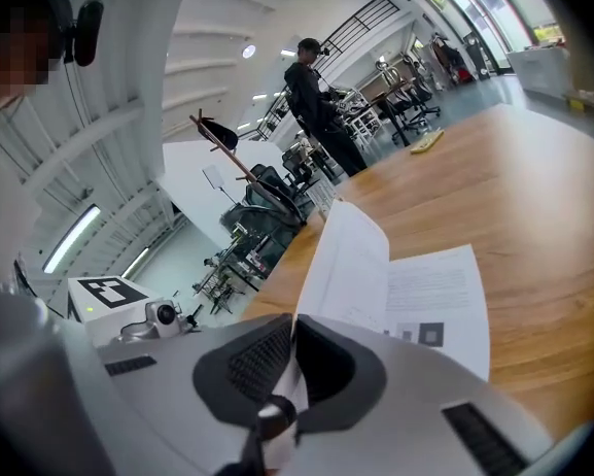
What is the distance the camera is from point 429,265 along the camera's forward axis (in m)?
0.18

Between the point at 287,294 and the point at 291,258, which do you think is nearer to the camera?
the point at 287,294

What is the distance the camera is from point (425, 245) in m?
0.21

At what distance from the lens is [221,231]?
117.38 inches

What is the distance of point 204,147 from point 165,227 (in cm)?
252.5

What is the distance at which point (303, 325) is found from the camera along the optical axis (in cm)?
9.4

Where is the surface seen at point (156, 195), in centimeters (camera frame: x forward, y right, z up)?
(254.7, -295.6, 90.9)

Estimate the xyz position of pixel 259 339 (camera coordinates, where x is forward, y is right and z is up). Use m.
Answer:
(0.072, -0.019, -0.054)

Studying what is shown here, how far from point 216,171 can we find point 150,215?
252.6 centimetres

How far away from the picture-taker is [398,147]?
183.7 centimetres

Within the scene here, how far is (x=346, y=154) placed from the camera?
4.796 feet

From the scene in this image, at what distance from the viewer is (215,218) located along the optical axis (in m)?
2.95

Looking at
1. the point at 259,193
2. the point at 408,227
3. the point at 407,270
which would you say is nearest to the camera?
the point at 407,270

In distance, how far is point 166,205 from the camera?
3.13 meters

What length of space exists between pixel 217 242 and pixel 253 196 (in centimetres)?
231.6

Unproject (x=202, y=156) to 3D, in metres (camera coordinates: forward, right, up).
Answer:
(3.084, -2.238, 1.948)

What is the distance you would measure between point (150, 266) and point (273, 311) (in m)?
4.88

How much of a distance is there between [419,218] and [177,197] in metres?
3.44

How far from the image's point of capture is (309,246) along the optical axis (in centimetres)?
53.9

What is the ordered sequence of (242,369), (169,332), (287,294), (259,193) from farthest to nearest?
(259,193) > (287,294) > (169,332) > (242,369)

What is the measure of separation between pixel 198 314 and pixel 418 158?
16.181 ft

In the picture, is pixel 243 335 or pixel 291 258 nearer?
pixel 243 335

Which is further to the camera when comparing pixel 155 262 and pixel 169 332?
pixel 155 262
